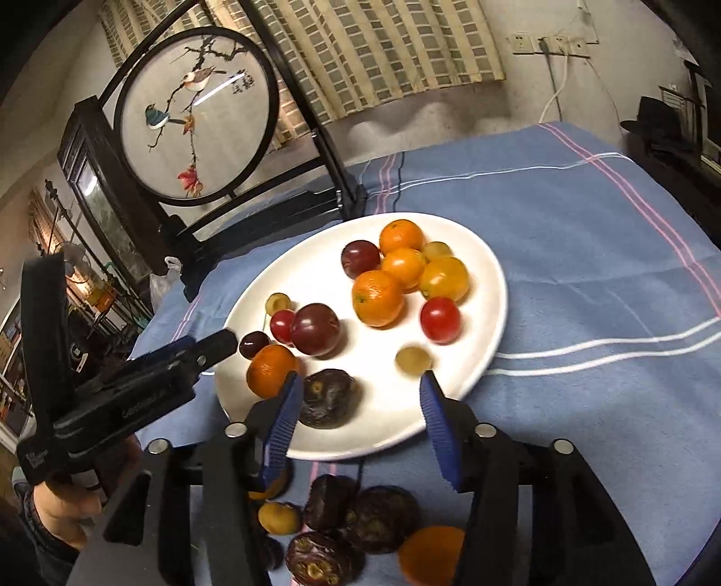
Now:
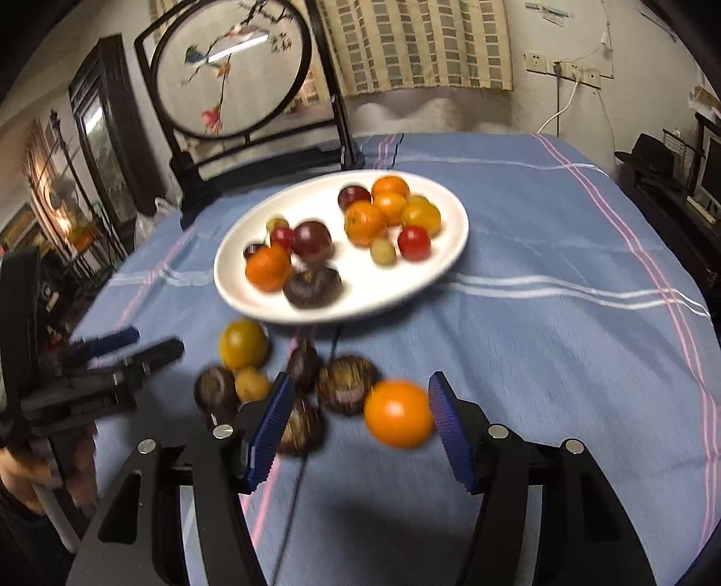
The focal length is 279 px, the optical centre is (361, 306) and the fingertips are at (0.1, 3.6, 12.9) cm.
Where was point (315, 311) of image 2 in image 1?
[331, 432]
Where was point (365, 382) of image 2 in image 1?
[398, 529]
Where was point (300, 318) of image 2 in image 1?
[315, 452]
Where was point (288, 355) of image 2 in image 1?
[308, 486]
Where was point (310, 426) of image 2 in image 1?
[341, 567]
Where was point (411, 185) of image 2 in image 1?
[424, 229]
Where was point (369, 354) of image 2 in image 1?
[402, 478]
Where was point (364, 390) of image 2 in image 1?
[397, 536]
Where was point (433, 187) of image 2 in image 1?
[450, 227]
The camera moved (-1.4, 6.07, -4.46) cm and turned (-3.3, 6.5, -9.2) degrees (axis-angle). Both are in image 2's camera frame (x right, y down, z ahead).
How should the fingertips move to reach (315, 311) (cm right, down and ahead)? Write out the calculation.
Same point in image 1: (331, 432)
Lens distortion: small
With the camera's turn undone = (331, 432) rotated by (3.3, -6.5, 9.2) degrees = (281, 407)
Shift in y = 407 − 311 = 96 px
Pixels from centre = 407 − 306 = 101 px
Depth = (focal length × move down − pixels from centre × move ahead) / shift = (279 × 6.07 − 101 × (-4.46)) / 96 = (1693.53 − (-450.46)) / 96 = 2143.99 / 96 = 22.3 cm
Right of the camera = (x − centre x) × depth / focal length = (315 − 361) × 22.3 / 279 = -3.7 cm
Down from the camera = (y − centre y) × depth / focal length = (311 − 306) × 22.3 / 279 = 0.4 cm
Offset = (right, down, depth) − fingertips = (-3.7, 0.4, 22.3) − (0.1, 3.6, 12.9) = (-3.8, -3.2, 9.4) cm
Would closing now pinch that exact spot? no
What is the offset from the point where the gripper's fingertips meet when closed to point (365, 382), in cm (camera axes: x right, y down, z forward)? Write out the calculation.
Same point in image 1: (398, 529)
Lens distortion: too large to triangulate
Estimated depth ≈ 15.7 cm
Right of the camera = (x − centre x) × depth / focal length = (365 − 361) × 15.7 / 279 = 0.2 cm
Down from the camera = (y − centre y) × depth / focal length = (382 − 306) × 15.7 / 279 = 4.3 cm
Offset = (right, down, depth) − fingertips = (0.2, 4.3, 15.7) − (0.1, 3.6, 12.9) = (0.1, 0.7, 2.8) cm
Would closing now pinch that exact spot? no
